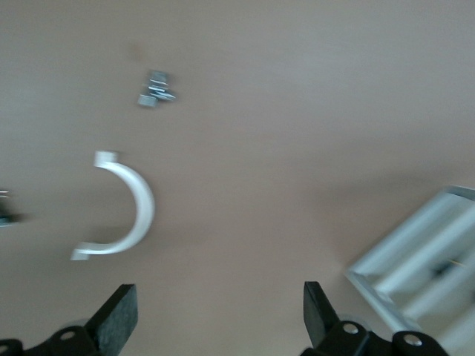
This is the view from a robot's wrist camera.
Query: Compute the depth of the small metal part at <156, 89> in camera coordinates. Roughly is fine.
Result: 46 centimetres.
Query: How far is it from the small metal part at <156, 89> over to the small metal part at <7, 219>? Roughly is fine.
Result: 32 centimetres.
